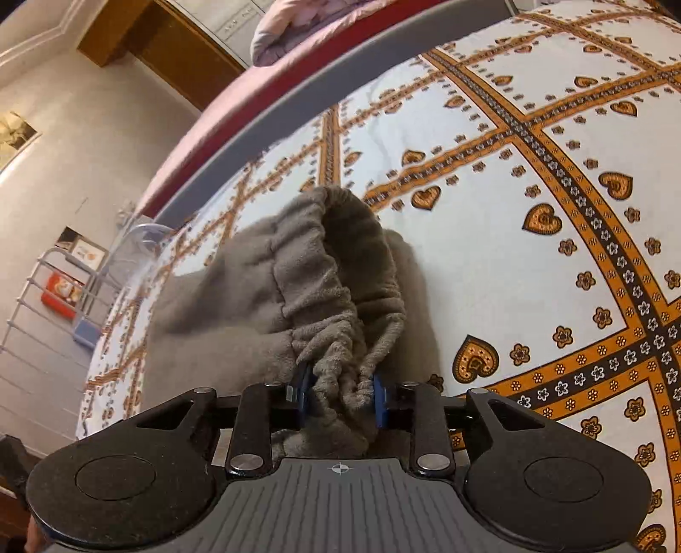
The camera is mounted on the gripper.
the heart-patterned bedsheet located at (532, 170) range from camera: 0.184 m
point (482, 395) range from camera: 0.084 m
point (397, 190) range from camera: 0.262 m
